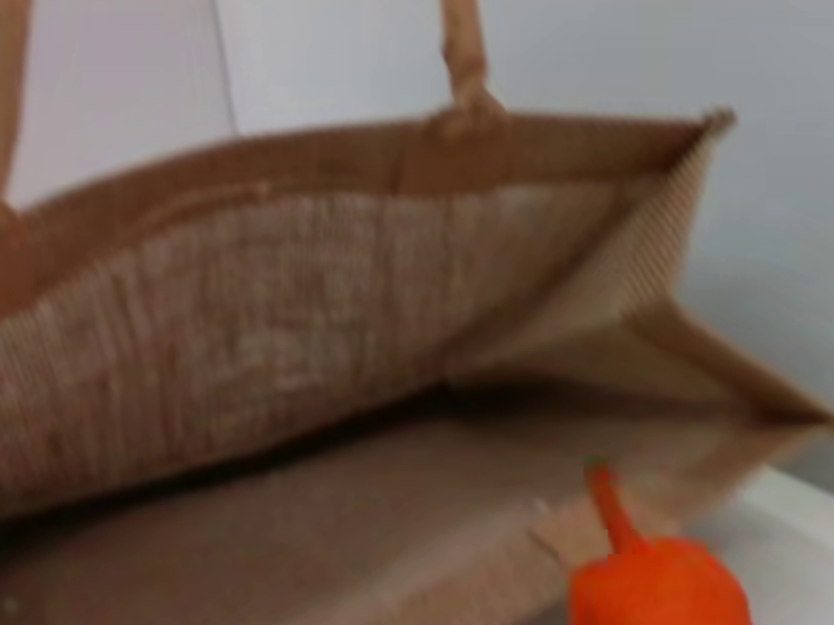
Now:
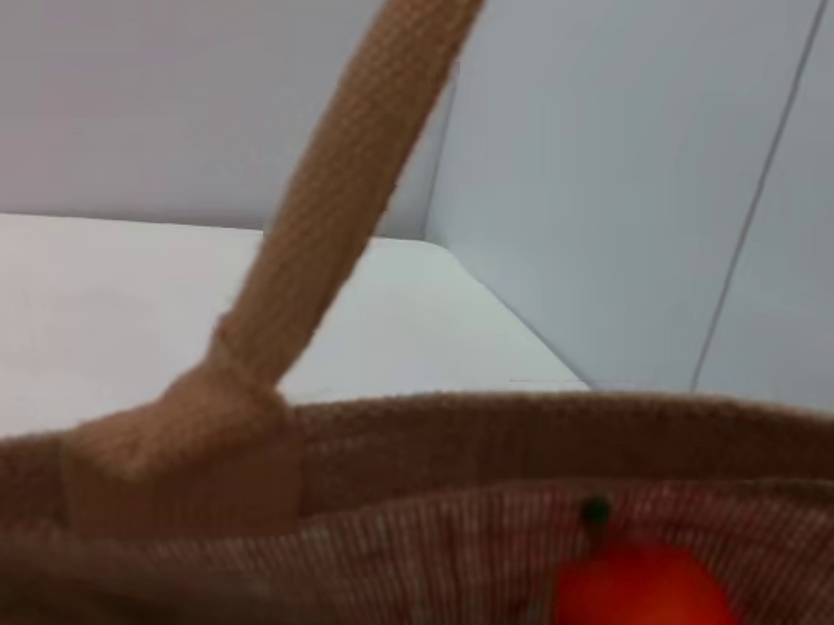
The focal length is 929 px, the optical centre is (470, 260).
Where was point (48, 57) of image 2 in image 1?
out of view
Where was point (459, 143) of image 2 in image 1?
hidden
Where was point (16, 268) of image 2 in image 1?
out of view
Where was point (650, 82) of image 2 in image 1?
[382, 40]
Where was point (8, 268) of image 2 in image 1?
out of view
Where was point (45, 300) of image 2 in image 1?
out of view
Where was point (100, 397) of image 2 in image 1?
out of view
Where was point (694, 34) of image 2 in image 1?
out of view
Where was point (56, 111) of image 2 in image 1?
out of view
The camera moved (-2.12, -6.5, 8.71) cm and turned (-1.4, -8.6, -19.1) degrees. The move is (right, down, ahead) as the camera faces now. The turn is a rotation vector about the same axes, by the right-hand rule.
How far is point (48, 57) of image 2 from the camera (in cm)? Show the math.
In image 1: out of view, so can't triangulate
Depth ≈ 78.7 cm
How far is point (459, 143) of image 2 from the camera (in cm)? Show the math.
In image 1: hidden, so can't triangulate
Depth ≈ 96.6 cm
